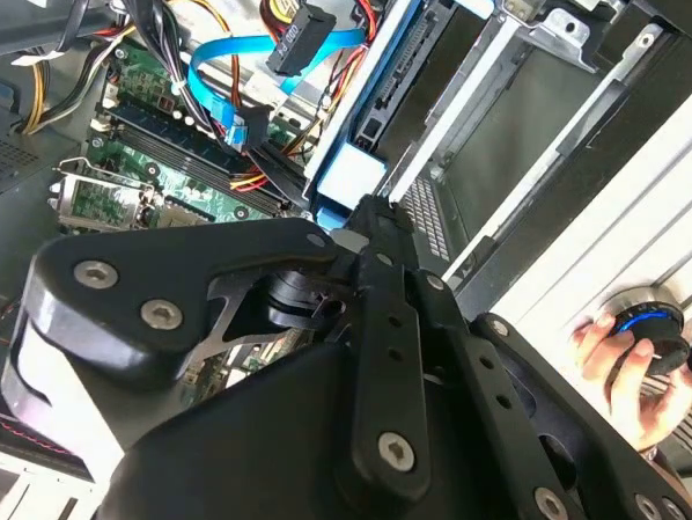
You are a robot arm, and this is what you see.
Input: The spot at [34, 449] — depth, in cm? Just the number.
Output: 31.8
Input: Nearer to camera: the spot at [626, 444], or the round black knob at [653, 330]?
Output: spot at [626, 444]
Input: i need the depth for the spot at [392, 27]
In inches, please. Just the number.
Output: 6.9
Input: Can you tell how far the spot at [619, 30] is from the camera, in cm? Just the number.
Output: 15.3
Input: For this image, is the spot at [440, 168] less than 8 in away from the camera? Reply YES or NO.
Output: NO
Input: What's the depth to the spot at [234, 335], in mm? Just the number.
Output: 103
